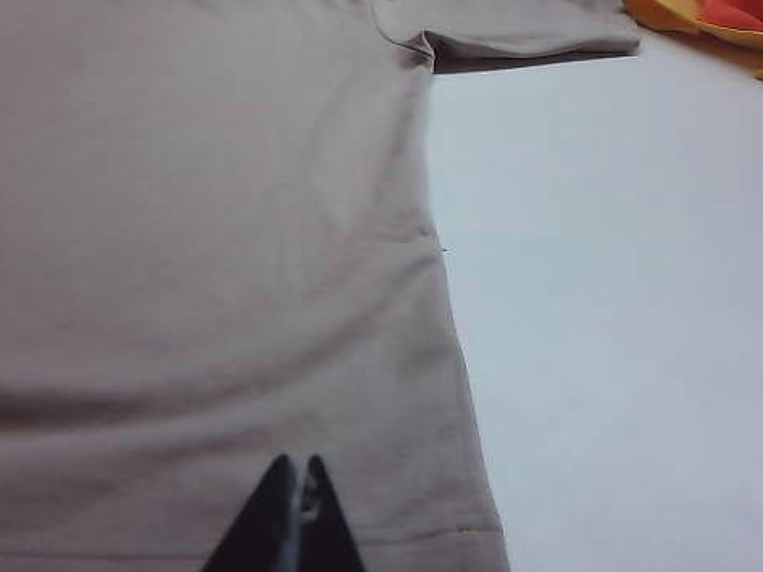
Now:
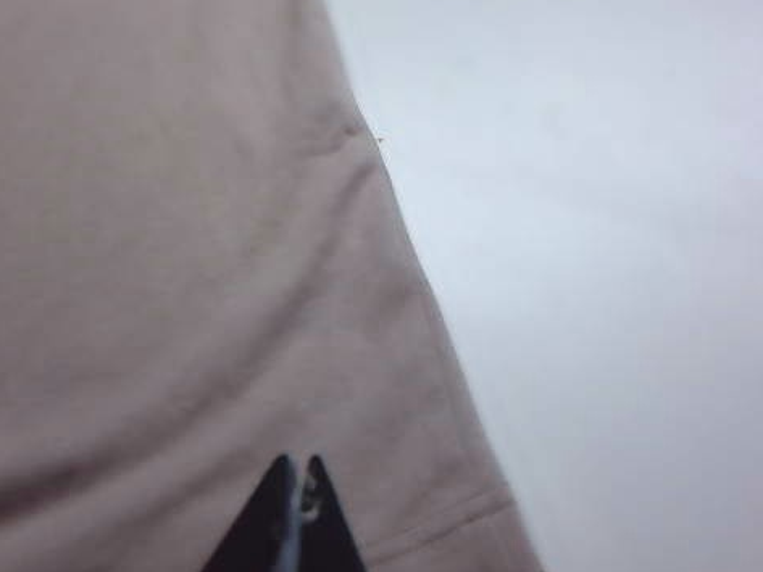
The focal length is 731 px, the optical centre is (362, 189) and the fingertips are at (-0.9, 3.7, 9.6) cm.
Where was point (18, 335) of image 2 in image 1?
[91, 300]
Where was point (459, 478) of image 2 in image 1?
[457, 496]
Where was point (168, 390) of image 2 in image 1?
[211, 369]
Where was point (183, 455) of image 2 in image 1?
[209, 419]
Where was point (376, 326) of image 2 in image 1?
[408, 370]
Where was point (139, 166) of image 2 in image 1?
[235, 213]
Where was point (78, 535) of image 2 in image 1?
[93, 453]
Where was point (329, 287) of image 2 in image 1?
[374, 334]
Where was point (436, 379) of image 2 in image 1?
[452, 419]
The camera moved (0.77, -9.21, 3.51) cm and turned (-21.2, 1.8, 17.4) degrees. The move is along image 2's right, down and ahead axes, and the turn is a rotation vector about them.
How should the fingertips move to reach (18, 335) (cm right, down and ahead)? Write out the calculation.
Same point in image 1: (91, 300)
Lens distortion: small
With the camera's turn undone = (91, 300) rotated by (21.2, -1.8, -17.4) degrees = (72, 111)
Disparity in y = 111 - 335 = -224 px
Pixels from centre = 111 - 189 = -78 px
Depth = (focal length * move down - pixels from centre * move ahead) / disparity = (731 * (-9.21) - (-78) * 3.51) / (-224) = (-6732.51 - (-273.78)) / (-224) = -6458.73 / (-224) = 28.8 cm
Right of the camera ≈ -13.4 cm
Down from the camera ≈ 5.7 cm
From the fingertips = (right, down, depth) - fingertips = (-13.4, 5.7, 28.8) - (-0.9, 3.7, 9.6) = (-12.5, 2.0, 19.2) cm
Between the fingers? no
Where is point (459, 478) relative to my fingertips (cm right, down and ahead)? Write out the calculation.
Same point in image 1: (457, 496)
Lens distortion: small
With the camera's turn undone = (457, 496) rotated by (21.2, -1.8, -17.4) degrees = (470, 177)
Disparity in y = 177 - 478 = -301 px
Pixels from centre = 177 - 189 = -12 px
Depth = (focal length * move down - pixels from centre * move ahead) / disparity = (731 * (-9.21) - (-12) * 3.51) / (-301) = (-6732.51 - (-42.12)) / (-301) = -6690.39 / (-301) = 22.2 cm
Right of the camera = (x - centre x) * depth / focal length = (459 - 362) * 22.2 / 731 = 2.9 cm
Down from the camera = (y - centre y) * depth / focal length = (478 - 189) * 22.2 / 731 = 8.8 cm
From the fingertips = (right, down, depth) - fingertips = (2.9, 8.8, 22.2) - (-0.9, 3.7, 9.6) = (3.8, 5.1, 12.6) cm
Between the fingers? no
